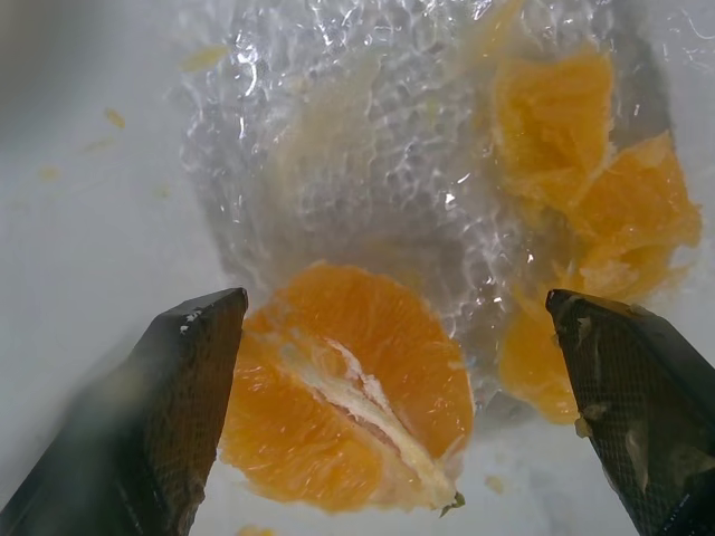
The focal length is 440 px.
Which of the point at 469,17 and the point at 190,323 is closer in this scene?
the point at 190,323

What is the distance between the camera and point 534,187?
0.114m

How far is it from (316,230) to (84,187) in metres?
0.073

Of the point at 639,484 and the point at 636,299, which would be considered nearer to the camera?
the point at 639,484

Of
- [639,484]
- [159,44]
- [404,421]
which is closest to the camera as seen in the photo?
[639,484]

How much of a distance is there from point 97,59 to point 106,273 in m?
0.064

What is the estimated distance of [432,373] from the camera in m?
0.110

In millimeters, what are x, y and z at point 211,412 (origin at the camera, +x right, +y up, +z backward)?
(-27, -27, -82)

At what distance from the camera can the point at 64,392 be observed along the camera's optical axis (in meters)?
0.135

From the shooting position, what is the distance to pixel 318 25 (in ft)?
0.410

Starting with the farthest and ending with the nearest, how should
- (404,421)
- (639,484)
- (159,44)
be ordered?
(159,44)
(404,421)
(639,484)

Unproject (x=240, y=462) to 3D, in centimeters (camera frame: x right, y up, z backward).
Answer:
(-2.8, -4.8, -10.6)

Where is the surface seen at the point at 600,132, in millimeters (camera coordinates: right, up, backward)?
(59, 33, -104)

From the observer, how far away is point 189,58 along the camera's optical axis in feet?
0.416

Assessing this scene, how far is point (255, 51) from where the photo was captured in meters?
0.126

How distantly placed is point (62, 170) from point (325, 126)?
82 mm

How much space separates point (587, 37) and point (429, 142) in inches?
1.99

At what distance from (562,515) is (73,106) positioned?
19.4 cm

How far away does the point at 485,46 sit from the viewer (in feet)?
0.394

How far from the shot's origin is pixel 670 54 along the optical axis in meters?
0.118

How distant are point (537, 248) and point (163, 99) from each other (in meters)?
0.117

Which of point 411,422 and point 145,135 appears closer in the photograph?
point 411,422

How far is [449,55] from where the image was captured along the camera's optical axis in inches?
4.84
